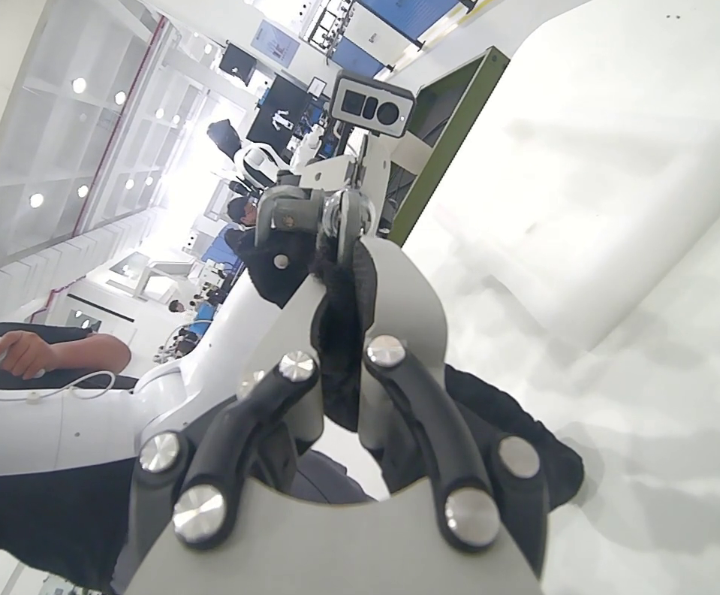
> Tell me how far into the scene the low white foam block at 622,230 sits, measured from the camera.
Approximately 9 inches
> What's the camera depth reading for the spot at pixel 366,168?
Approximately 7 inches
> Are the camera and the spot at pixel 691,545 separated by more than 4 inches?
Yes
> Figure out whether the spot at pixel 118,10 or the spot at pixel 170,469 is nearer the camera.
The spot at pixel 170,469
